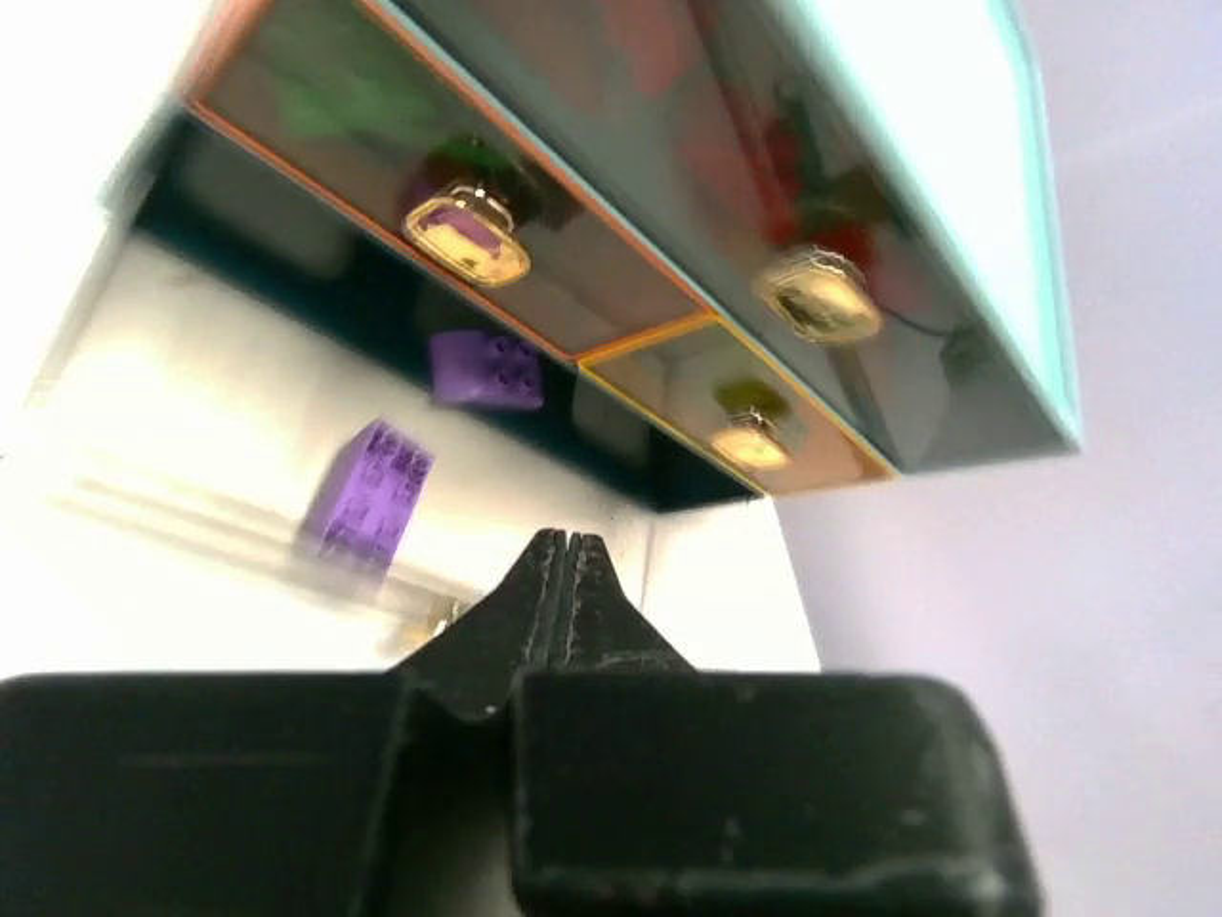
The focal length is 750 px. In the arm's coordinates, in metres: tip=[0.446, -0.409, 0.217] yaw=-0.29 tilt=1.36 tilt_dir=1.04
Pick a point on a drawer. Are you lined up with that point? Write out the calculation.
Drawer: at (316, 86)
Where the gripper would land if lowered straight down: (188, 636)
Error right in the picture: about -0.043 m, ignoring height (the point only appears right of the landing spot because of the viewpoint)
Error up in the picture: about 0.130 m
Picture right, in the arm's axes = (cos(yaw), sin(yaw)) = (cos(-0.29), sin(-0.29)) = (0.958, -0.286)
Picture up, in the arm's axes = (-sin(yaw), cos(yaw)) = (0.286, 0.958)
Move = error right * picture right + error up * picture up = -0.043 * (0.958, -0.286) + 0.130 * (0.286, 0.958) = (-0.004, 0.137) m
New position = tip + move = (0.446, -0.409) + (-0.004, 0.137) = (0.442, -0.272) m
Length of the move = sqrt((-0.004)^2 + 0.137^2) = 0.137 m
Lined up (within 0.02 m)? 0.137 >= 0.02, so no
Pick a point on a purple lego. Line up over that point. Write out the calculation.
Purple lego: at (489, 371)
Where the gripper would land if lowered straight down: (188, 636)
Error right in the picture: about 0.100 m
Error up in the picture: about 0.134 m
Picture right, in the arm's axes = (cos(yaw), sin(yaw)) = (cos(-0.29), sin(-0.29)) = (0.958, -0.286)
Picture up, in the arm's axes = (-sin(yaw), cos(yaw)) = (0.286, 0.958)
Move = error right * picture right + error up * picture up = 0.100 * (0.958, -0.286) + 0.134 * (0.286, 0.958) = (0.134, 0.100) m
New position = tip + move = (0.446, -0.409) + (0.134, 0.100) = (0.580, -0.309) m
Length of the move = sqrt(0.134^2 + 0.100^2) = 0.167 m
Lined up before the move (within 0.02 m)? 0.167 >= 0.02, so no
